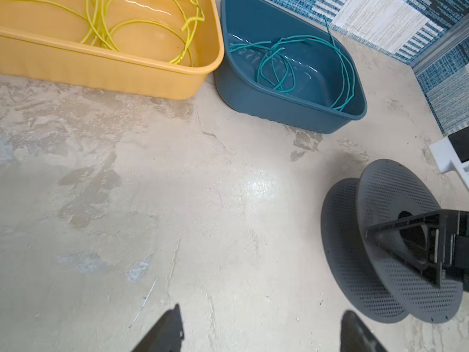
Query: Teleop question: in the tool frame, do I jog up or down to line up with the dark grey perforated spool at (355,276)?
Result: Down.
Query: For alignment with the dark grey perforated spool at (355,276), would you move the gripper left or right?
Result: Right.
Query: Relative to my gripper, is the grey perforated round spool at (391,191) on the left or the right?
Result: Right.
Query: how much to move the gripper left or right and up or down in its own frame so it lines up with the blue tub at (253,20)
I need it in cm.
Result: Left 0.5 cm, then up 10.7 cm.
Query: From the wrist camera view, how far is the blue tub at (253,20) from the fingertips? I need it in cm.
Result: 41.0 cm.
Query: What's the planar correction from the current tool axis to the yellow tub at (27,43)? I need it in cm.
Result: Left 18.0 cm, then up 8.3 cm.
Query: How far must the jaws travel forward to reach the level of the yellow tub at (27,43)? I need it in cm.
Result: 16.8 cm.
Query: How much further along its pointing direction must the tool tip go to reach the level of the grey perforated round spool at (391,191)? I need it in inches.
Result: 9.6 in.
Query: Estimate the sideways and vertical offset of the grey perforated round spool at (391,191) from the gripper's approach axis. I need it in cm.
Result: Right 18.0 cm, then down 8.8 cm.
